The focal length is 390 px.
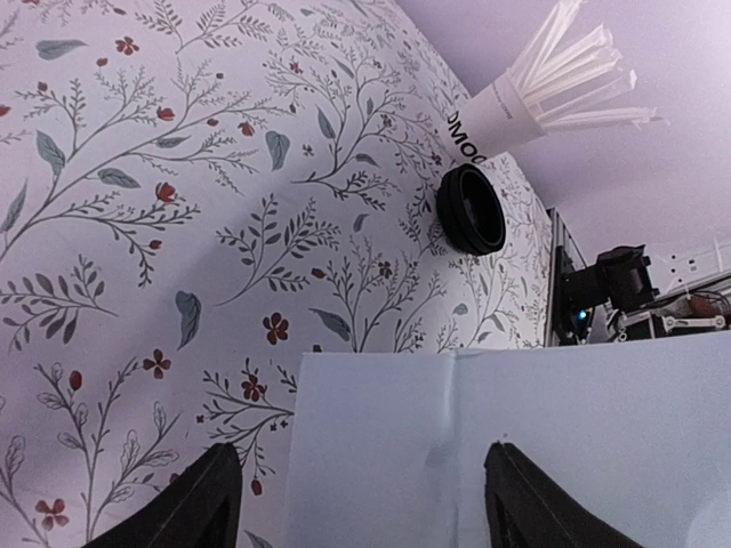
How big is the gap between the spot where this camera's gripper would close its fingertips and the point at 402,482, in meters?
0.015

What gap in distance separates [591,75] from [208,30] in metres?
0.400

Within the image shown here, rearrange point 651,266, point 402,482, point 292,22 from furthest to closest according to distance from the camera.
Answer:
point 651,266 > point 292,22 > point 402,482

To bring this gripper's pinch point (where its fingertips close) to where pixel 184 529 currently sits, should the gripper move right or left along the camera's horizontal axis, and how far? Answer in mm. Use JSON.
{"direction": "left", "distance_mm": 35}

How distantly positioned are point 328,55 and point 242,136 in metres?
0.163

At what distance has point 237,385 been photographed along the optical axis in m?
0.177

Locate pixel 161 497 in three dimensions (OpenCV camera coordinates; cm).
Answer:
(-4.1, 4.7, 6.3)

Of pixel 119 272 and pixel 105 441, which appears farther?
pixel 119 272

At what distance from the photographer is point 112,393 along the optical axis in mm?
135

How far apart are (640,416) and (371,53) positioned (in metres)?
0.428

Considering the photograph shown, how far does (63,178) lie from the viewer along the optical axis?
145 mm

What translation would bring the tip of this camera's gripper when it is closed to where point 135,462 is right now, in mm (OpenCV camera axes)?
(-96, 30, 37)

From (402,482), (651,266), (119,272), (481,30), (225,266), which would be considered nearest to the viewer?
(402,482)

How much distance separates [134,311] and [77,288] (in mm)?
29

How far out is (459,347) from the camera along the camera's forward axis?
12.35 inches

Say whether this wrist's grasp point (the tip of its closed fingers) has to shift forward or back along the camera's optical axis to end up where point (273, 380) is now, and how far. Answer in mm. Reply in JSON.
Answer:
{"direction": "forward", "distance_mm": 99}

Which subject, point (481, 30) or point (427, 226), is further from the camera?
point (481, 30)

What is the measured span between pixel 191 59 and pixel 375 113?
0.597 feet

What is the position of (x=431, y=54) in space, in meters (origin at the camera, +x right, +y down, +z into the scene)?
(0.106, -0.328, 0.529)

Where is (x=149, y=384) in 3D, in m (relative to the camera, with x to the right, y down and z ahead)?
(-0.093, 0.051, 0.148)

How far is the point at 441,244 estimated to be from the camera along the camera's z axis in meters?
0.347

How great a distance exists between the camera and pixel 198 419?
158 mm

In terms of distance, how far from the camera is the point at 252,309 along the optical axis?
198 mm

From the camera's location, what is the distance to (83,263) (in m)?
0.143

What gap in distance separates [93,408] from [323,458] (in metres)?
0.100

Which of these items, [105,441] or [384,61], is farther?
[384,61]

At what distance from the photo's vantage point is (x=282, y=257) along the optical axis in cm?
22.3
